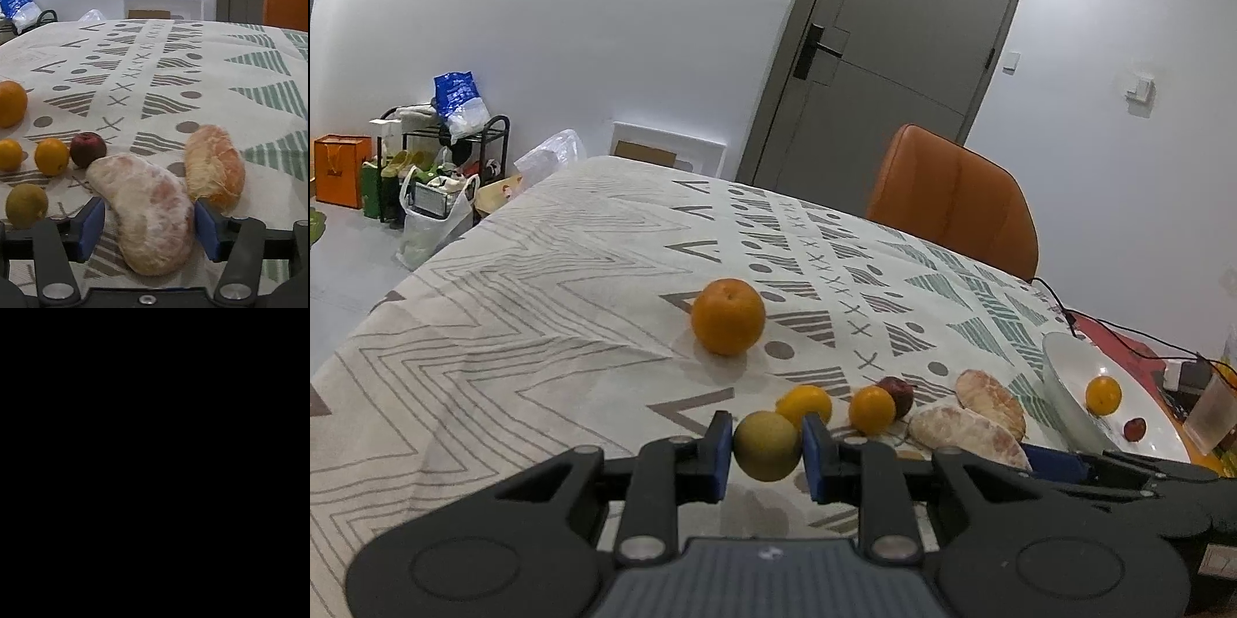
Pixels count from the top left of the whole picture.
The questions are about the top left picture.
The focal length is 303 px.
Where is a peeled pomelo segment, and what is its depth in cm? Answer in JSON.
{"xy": [151, 213], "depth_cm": 12.8}
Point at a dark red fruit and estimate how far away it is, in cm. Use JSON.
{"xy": [88, 149], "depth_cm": 20.4}
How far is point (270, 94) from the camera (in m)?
0.269
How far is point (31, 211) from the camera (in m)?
0.157
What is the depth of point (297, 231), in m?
0.081
